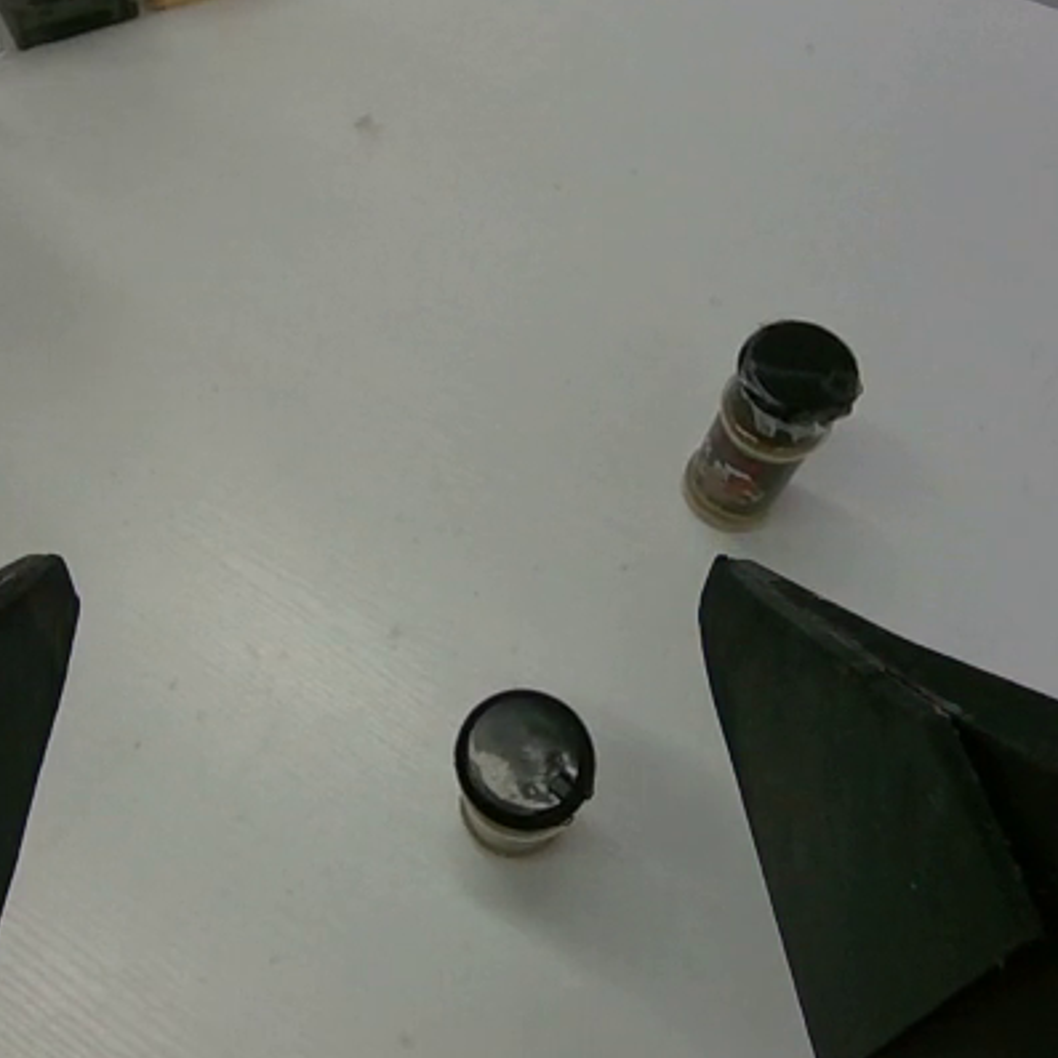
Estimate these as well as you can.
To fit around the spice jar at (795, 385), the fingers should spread 37 mm.
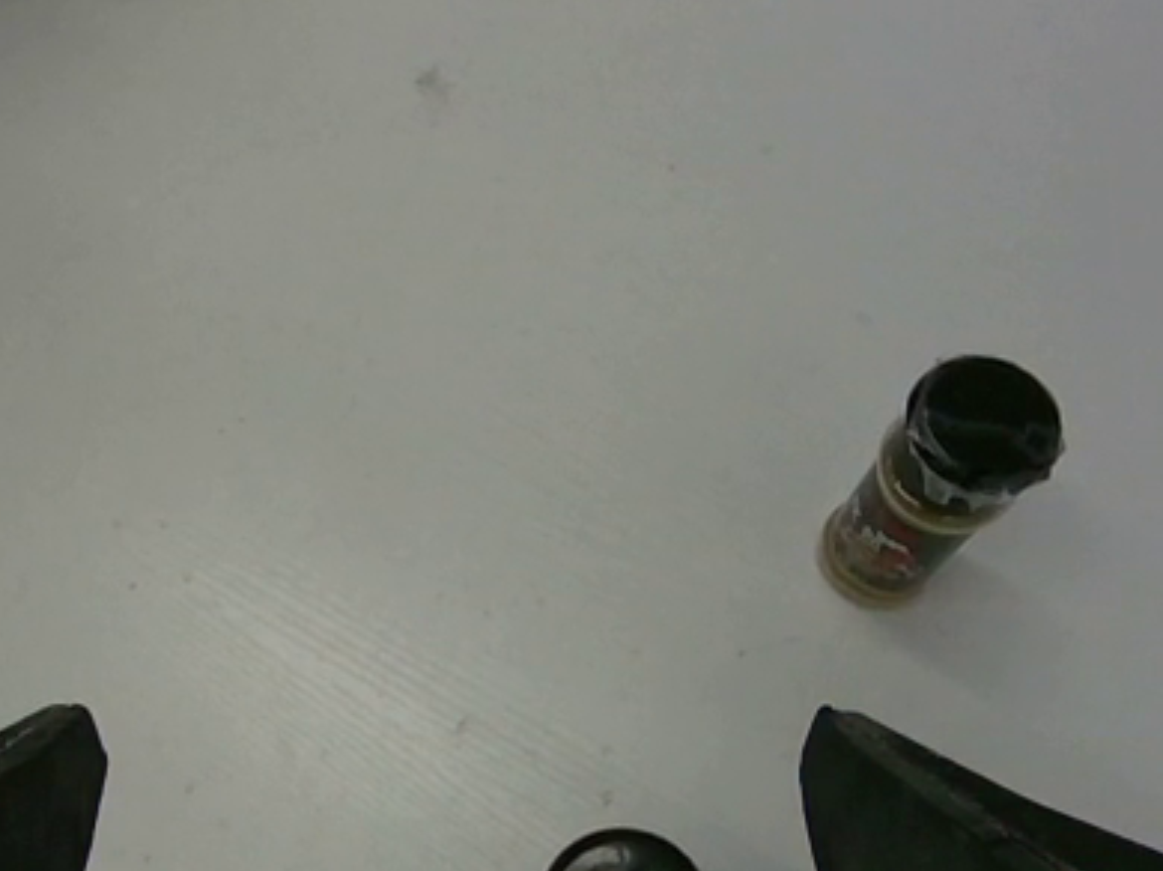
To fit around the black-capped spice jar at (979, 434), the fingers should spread 38 mm.
